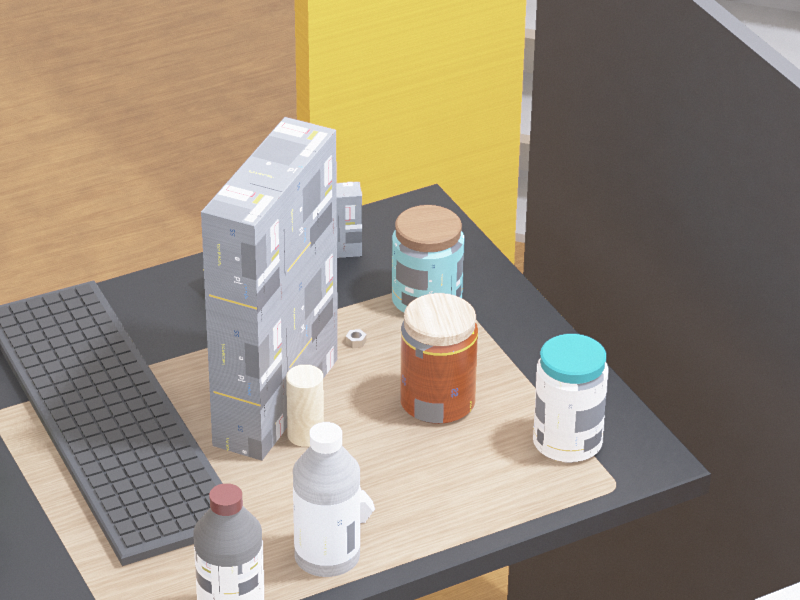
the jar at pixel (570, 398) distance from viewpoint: 2.44 meters
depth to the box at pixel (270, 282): 2.39 meters
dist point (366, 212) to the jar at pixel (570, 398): 0.50 meters
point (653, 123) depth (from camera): 2.66 meters
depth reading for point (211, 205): 2.34 meters
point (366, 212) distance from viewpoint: 2.84 meters
